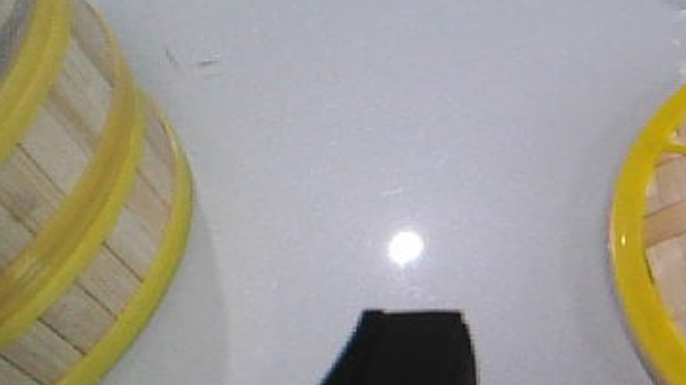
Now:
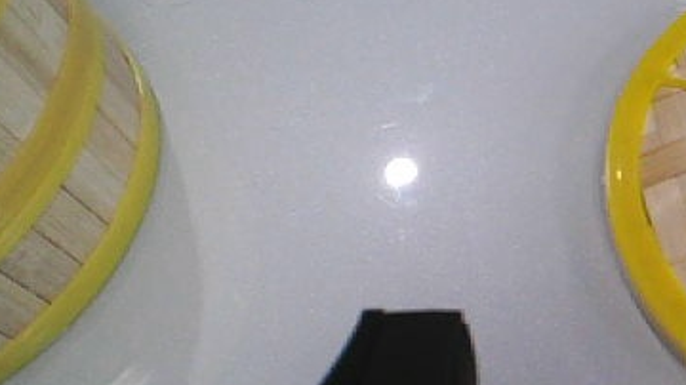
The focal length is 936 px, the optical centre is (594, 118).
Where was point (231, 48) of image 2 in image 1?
[259, 116]
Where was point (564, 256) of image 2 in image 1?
[571, 312]
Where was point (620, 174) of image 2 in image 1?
[624, 234]
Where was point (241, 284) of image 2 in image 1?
[264, 338]
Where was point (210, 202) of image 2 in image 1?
[237, 260]
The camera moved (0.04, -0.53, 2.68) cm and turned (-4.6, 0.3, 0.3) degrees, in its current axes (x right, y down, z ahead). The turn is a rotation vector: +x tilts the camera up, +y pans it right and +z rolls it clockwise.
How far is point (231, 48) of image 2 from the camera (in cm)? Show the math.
Match in image 1: (259, 116)
Lens distortion: small
Corrected for the turn = (259, 116) rotated by (4.6, -0.3, -0.3) degrees = (252, 42)
Shift in x = 252 - 231 = 21 px
Pixels from centre = 252 - 594 = -342 px
Depth = (focal length * move right - pixels from centre * move ahead) / shift = (936 * 0.04 - (-342) * 2.68) / 21 = (37.44 - (-916.56)) / 21 = 954 / 21 = 45.4 cm
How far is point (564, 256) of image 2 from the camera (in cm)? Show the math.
Match in image 1: (571, 312)
Lens distortion: small
Corrected for the turn = (571, 312) rotated by (4.6, -0.3, -0.3) degrees = (567, 235)
Shift in y = 235 - 256 = -21 px
Pixels from centre = 235 - 118 = 117 px
Depth = (focal length * move down - pixels from centre * move ahead) / shift = (936 * (-0.53) - 117 * 2.68) / (-21) = (-496.08 - 313.56) / (-21) = -809.64 / (-21) = 38.6 cm
